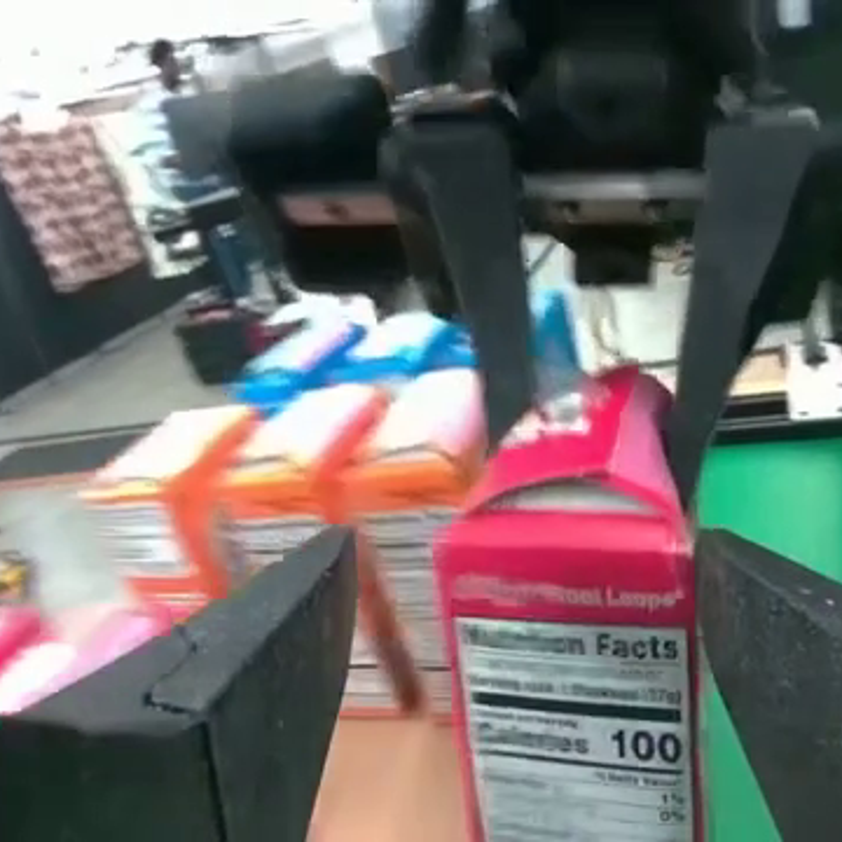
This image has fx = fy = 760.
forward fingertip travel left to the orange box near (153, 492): 16.7 centimeters
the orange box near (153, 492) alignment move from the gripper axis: 12.7 centimeters left; 6.6 centimeters down
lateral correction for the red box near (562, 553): 0.5 centimeters right
